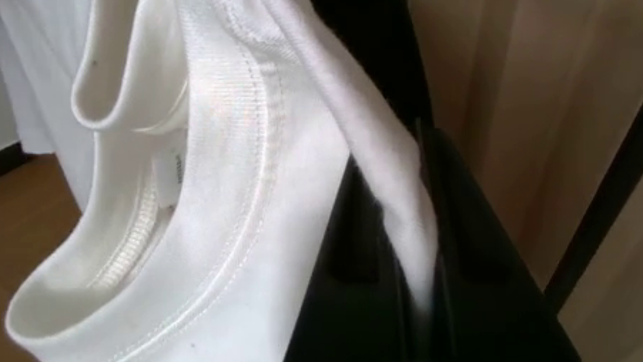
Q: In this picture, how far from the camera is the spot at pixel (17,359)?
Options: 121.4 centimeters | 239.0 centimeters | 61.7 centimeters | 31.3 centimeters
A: 121.4 centimeters
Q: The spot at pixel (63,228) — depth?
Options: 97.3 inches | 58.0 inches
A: 58.0 inches
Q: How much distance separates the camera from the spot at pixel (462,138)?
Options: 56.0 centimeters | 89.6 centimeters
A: 89.6 centimeters
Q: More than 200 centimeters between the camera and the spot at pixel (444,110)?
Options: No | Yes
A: No
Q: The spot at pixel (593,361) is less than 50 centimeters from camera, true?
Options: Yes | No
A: No
